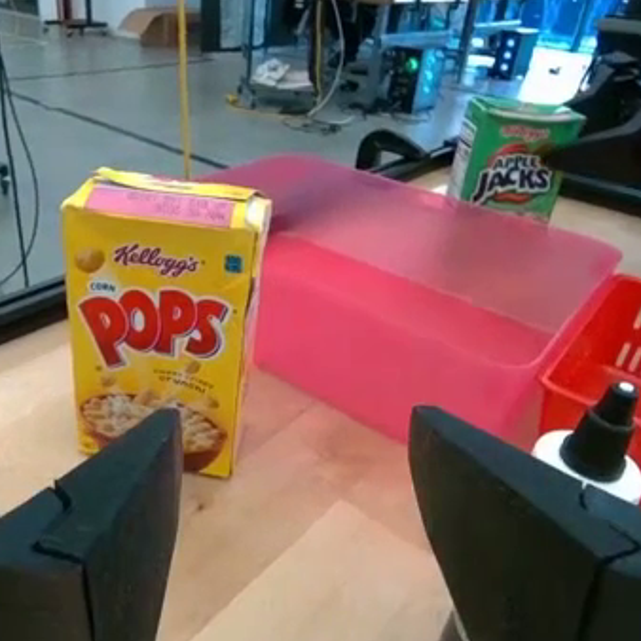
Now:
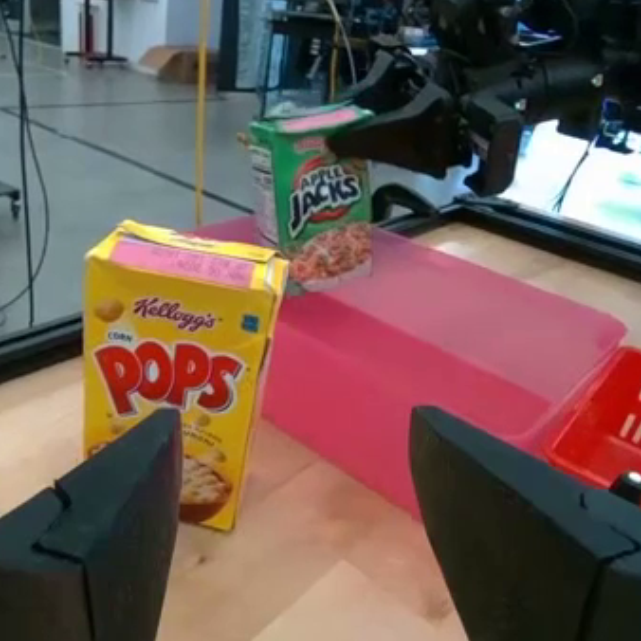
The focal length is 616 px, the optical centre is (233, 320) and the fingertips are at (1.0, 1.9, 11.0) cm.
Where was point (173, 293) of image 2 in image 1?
[153, 238]
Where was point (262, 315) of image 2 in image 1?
[245, 255]
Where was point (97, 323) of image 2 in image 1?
[78, 274]
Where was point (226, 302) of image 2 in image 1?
[208, 243]
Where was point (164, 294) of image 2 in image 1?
[143, 240]
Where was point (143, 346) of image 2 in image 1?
[126, 295]
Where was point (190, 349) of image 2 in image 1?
[175, 295]
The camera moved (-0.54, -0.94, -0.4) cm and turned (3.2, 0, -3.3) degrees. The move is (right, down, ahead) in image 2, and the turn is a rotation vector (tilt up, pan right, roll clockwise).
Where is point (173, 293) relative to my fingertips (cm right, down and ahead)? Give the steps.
Match in image 1: (153, 238)
Lens distortion: small
Without the rotation = (153, 238) rotated by (-3.2, 0, 3.3) degrees = (157, 268)
Parallax in y = 268 − 293 = -25 px
Pixels from centre = 268 − 320 = -52 px
Depth = (focal length × move down − pixels from centre × move ahead) / parallax = (616 × (-0.94) − (-52) × (-0.4)) / (-25) = (-579.04 − 20.8) / (-25) = -599.84 / (-25) = 24.0 cm
Right of the camera = (x − centre x) × depth / focal length = (173 − 233) × 24.0 / 616 = -2.3 cm
Down from the camera = (y − centre y) × depth / focal length = (293 − 320) × 24.0 / 616 = -1.1 cm
Offset = (right, down, depth) − fingertips = (-2.3, -1.1, 24.0) − (1.0, 1.9, 11.0) = (-3.3, -3.0, 13.0) cm
Is that point where the fingertips would close? no
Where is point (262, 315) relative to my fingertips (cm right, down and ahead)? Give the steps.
Match in image 1: (245, 255)
Lens distortion: small
Without the rotation = (245, 255) rotated by (-3.2, 0, 3.3) degrees = (248, 290)
Parallax in y = 290 − 315 = -25 px
Pixels from centre = 290 − 320 = -30 px
Depth = (focal length × move down − pixels from centre × move ahead) / parallax = (616 × (-0.94) − (-30) × (-0.4)) / (-25) = (-579.04 − 12) / (-25) = -591.04 / (-25) = 23.6 cm
Right of the camera = (x − centre x) × depth / focal length = (262 − 233) × 23.6 / 616 = 1.1 cm
Down from the camera = (y − centre y) × depth / focal length = (315 − 320) × 23.6 / 616 = -0.2 cm
Offset = (right, down, depth) − fingertips = (1.1, -0.2, 23.6) − (1.0, 1.9, 11.0) = (0.1, -2.1, 12.6) cm
Is that point where the fingertips would close? no
